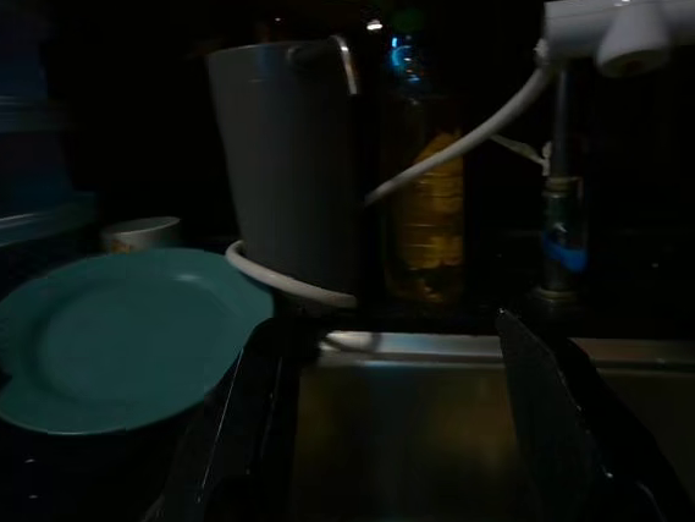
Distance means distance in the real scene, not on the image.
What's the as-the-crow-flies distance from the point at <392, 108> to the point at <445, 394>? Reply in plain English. I'd say 10 inches.
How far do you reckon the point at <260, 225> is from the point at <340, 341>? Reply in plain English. 5 inches or so.
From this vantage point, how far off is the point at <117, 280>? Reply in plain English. 18 inches, roughly.
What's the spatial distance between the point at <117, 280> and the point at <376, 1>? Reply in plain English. approx 14 inches
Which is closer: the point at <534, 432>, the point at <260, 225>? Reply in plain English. The point at <534, 432>, by the look of it.
